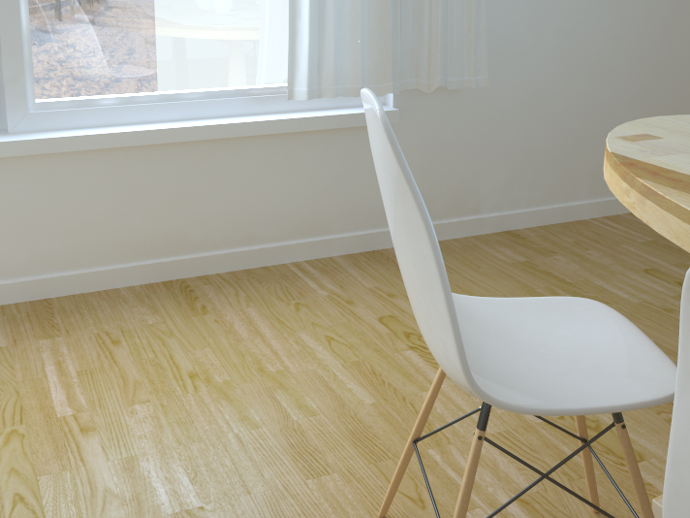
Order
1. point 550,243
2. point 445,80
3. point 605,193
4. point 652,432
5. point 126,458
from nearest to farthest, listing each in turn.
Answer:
point 126,458
point 652,432
point 445,80
point 550,243
point 605,193

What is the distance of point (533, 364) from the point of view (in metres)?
1.48

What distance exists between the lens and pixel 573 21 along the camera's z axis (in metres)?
3.37

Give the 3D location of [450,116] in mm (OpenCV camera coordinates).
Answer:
(400, -540, 3259)

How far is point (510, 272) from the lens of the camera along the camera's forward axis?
3.11 meters

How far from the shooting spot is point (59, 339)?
8.25 ft

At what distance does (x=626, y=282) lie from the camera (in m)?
3.04

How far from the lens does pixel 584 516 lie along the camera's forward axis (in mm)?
1840

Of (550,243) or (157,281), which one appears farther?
(550,243)

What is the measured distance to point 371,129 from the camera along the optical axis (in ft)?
4.28

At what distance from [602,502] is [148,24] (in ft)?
6.33

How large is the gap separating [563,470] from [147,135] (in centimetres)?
158

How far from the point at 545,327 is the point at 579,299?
112 mm

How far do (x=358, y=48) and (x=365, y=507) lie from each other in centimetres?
159

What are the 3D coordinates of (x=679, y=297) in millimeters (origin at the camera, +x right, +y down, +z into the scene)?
(1097, 120, 2934)

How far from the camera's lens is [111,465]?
1941 mm

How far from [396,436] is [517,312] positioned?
1.95 feet

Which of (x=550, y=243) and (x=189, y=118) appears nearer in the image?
(x=189, y=118)

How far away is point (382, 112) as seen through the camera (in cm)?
121

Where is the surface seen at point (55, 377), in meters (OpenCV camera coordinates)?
(-0.78, 0.32, 2.30)

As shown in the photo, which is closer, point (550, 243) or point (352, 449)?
point (352, 449)

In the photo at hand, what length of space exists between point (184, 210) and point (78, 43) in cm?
66

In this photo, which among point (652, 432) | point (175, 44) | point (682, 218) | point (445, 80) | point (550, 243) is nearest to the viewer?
point (682, 218)
